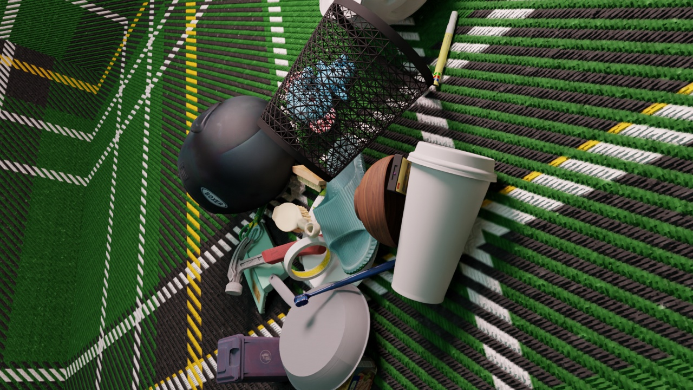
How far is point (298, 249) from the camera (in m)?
0.91
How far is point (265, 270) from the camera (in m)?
1.13
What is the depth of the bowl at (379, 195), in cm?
80.4
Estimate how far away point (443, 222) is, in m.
0.67
